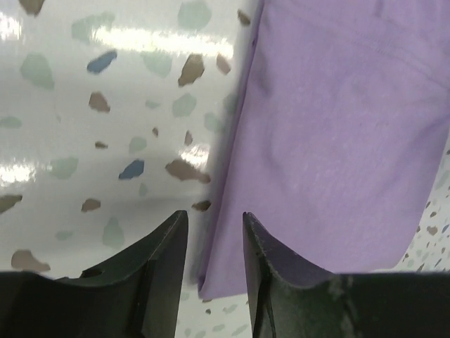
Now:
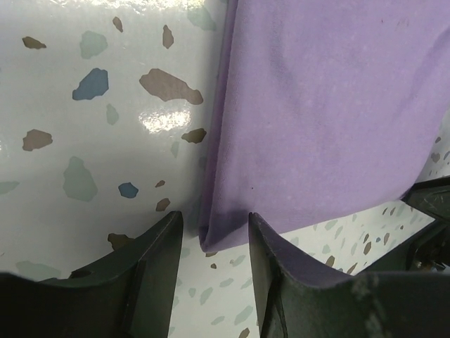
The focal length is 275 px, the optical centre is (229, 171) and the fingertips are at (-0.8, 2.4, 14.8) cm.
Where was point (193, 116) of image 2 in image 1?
[202, 191]
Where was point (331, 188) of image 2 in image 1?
[314, 255]
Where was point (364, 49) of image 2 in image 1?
[345, 146]
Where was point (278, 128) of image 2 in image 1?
[268, 205]
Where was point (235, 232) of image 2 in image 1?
[229, 282]
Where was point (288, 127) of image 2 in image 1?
[277, 204]
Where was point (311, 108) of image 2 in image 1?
[297, 190]
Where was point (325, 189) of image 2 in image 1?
[308, 256]
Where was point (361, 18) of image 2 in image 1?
[341, 124]
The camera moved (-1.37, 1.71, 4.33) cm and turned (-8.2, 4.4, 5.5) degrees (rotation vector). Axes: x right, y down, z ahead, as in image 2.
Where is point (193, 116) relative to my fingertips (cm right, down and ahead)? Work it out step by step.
In image 1: (202, 191)
Lens distortion: small
With the camera's turn undone = (202, 191) rotated by (8.2, -4.4, -5.5) degrees = (181, 155)
Disparity in y = 155 - 116 = 39 px
Pixels from centre = 155 - 171 = -16 px
Depth = (focal length * move down - pixels from centre * move ahead) / disparity = (275 * 1.71 - (-16) * 4.33) / 39 = (470.25 - (-69.28)) / 39 = 539.53 / 39 = 13.8 cm
Right of the camera = (x - centre x) * depth / focal length = (193 - 229) * 13.8 / 275 = -1.8 cm
Down from the camera = (y - centre y) * depth / focal length = (116 - 171) * 13.8 / 275 = -2.8 cm
Offset = (right, down, depth) - fingertips = (-1.8, -2.8, 13.8) - (-0.8, 2.4, 14.8) = (-1.0, -5.2, -1.0) cm
Between the fingers? no
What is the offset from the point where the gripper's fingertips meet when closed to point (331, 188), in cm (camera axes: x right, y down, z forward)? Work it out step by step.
In image 1: (314, 255)
Lens distortion: small
With the camera's turn undone = (314, 255) rotated by (8.2, -4.4, -5.5) degrees = (295, 205)
Disparity in x = 295 - 331 = -36 px
Pixels from centre = 295 - 229 = 66 px
Depth = (focal length * move right - pixels from centre * move ahead) / disparity = (275 * (-1.37) - 66 * 4.33) / (-36) = (-376.75 - 285.78) / (-36) = -662.53 / (-36) = 18.4 cm
Right of the camera = (x - centre x) * depth / focal length = (331 - 229) * 18.4 / 275 = 6.8 cm
Down from the camera = (y - centre y) * depth / focal length = (188 - 171) * 18.4 / 275 = 1.1 cm
Offset = (right, down, depth) - fingertips = (6.8, 1.1, 18.4) - (-0.8, 2.4, 14.8) = (7.6, -1.3, 3.6) cm
Between the fingers? no
